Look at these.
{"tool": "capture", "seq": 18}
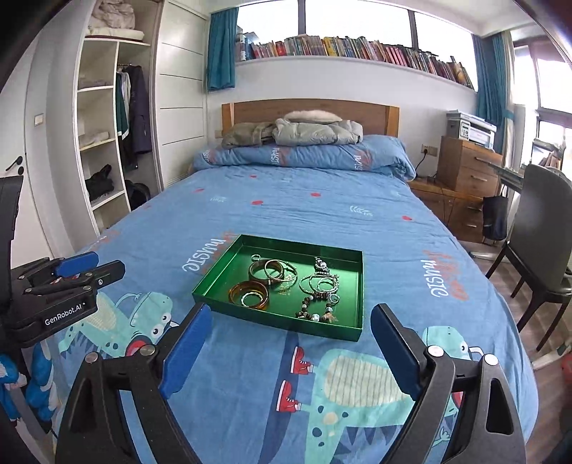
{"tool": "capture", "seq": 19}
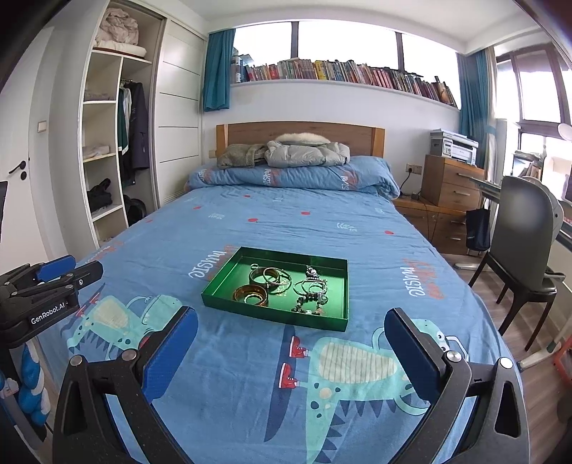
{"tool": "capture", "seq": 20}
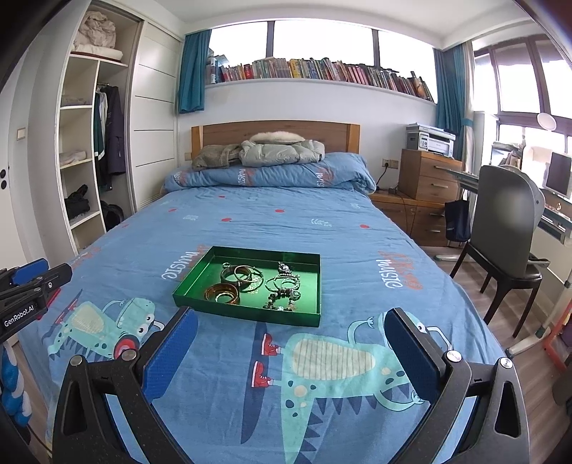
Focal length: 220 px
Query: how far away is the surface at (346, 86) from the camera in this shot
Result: About 1.61 metres
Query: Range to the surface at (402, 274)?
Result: About 0.54 metres
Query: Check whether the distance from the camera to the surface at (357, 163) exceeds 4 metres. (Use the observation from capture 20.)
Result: No
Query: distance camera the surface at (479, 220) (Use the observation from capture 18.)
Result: About 1.40 metres
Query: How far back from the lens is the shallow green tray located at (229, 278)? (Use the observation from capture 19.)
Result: About 0.53 metres
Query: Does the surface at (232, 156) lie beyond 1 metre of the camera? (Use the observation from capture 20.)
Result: Yes
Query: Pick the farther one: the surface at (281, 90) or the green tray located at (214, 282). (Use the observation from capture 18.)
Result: The surface at (281, 90)
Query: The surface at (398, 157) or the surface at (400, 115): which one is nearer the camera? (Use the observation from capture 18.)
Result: The surface at (398, 157)
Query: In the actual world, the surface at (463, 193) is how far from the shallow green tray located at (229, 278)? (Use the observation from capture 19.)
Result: About 1.96 metres
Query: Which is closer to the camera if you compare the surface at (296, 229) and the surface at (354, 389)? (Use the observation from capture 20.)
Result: The surface at (354, 389)
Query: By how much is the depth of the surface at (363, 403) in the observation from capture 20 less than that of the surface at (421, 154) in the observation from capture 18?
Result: 1.39 metres
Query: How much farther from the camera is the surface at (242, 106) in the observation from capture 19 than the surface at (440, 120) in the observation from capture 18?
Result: 0.38 metres
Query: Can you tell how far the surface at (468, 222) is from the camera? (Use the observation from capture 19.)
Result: About 1.42 metres
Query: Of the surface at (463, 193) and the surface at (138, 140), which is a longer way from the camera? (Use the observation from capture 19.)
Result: The surface at (463, 193)
